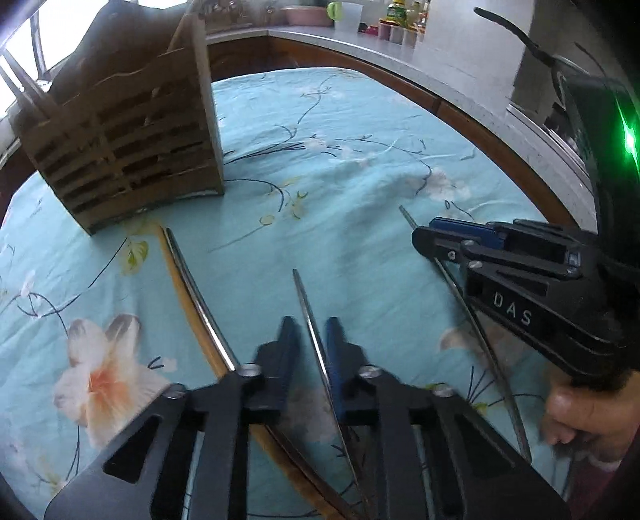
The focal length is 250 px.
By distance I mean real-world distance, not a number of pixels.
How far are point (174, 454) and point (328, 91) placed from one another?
0.409m

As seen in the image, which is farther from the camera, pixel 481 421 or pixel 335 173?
pixel 335 173

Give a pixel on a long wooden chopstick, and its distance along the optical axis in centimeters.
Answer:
[188,296], 13.2 centimeters

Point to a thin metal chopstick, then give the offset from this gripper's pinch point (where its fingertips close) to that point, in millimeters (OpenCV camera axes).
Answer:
(310, 320), offset (2, -4, -2)

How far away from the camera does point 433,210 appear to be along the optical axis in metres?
0.176

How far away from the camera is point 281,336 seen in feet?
0.348

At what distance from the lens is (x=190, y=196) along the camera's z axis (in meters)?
0.175

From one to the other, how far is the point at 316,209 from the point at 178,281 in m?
0.103

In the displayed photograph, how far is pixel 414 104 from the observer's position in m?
0.309

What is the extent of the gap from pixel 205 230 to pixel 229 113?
193mm

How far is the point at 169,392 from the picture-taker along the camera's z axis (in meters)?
0.065

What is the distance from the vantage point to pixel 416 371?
114mm

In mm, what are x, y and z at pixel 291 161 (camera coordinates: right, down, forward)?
(-14, -87, 199)

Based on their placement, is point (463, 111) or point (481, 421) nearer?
point (481, 421)

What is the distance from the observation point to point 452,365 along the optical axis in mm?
115

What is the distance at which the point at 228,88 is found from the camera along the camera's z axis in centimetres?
30.6

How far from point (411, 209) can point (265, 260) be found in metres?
0.115

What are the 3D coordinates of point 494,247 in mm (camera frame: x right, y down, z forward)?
(117, -10, 123)

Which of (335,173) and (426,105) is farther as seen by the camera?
(426,105)
